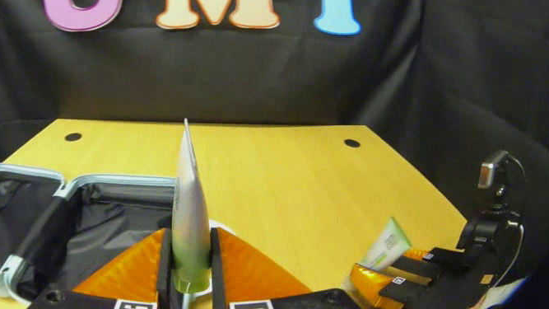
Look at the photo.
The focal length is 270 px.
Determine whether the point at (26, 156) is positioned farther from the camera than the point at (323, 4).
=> No
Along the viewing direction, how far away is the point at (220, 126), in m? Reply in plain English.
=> That's 0.800 meters.
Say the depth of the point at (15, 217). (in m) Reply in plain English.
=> Estimated at 0.259 meters.
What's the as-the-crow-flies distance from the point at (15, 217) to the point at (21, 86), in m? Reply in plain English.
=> roughly 0.619 meters
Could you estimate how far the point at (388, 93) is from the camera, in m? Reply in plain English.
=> Depth: 0.899 meters.
